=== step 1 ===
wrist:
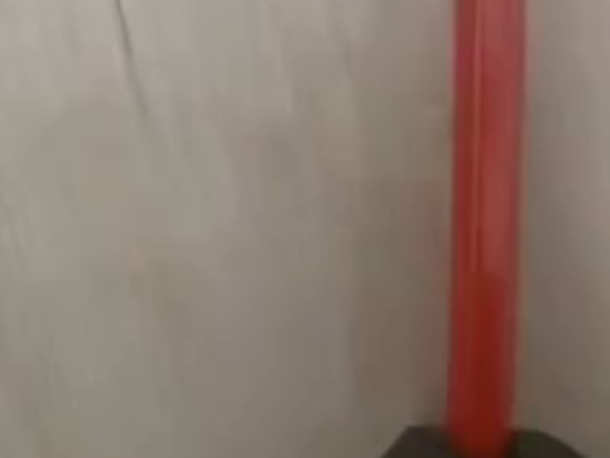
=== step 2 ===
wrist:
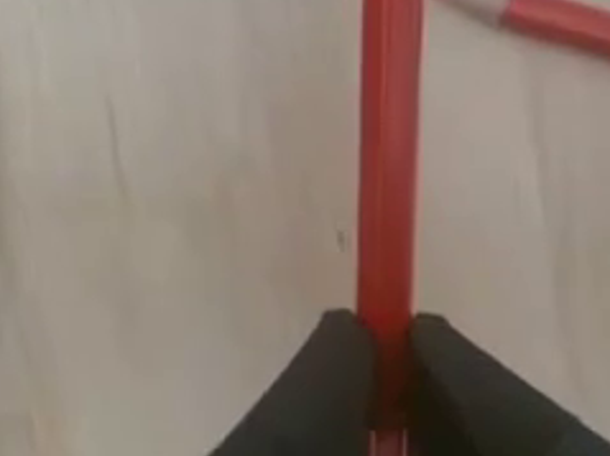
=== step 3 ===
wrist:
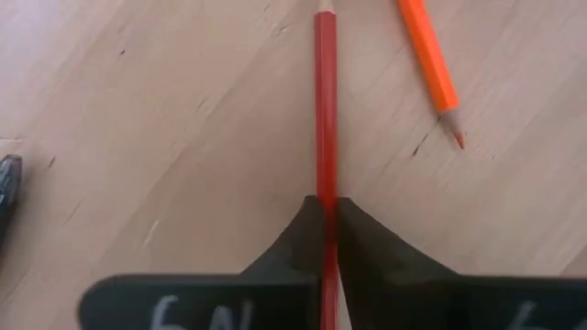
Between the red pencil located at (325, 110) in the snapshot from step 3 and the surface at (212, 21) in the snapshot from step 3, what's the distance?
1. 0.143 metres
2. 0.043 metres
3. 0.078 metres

2.

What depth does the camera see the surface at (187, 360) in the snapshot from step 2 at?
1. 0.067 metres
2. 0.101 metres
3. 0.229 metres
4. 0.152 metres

4.

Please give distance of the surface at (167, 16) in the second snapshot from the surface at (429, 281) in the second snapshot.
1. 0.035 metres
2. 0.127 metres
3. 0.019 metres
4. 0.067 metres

4.

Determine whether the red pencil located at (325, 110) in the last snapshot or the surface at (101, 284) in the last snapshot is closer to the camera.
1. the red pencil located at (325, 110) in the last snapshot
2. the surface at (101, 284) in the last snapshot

2.

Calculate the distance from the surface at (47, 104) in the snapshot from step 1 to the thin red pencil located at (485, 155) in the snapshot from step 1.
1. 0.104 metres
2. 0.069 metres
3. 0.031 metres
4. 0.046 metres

4.

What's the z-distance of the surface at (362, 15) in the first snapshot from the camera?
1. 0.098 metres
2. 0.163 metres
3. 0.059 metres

1.

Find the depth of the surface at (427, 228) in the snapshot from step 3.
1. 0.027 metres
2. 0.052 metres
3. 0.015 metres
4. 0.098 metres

4.

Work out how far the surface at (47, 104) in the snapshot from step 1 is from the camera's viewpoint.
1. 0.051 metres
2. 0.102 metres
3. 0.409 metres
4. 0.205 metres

2.

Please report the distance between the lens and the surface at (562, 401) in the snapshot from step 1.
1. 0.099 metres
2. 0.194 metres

1.

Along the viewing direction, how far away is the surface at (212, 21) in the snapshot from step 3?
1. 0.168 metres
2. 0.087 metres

2.

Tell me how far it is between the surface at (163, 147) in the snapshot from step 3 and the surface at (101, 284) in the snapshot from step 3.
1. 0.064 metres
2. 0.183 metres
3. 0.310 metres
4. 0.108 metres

1.

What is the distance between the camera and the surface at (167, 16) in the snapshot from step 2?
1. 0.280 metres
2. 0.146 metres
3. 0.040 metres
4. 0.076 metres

2.

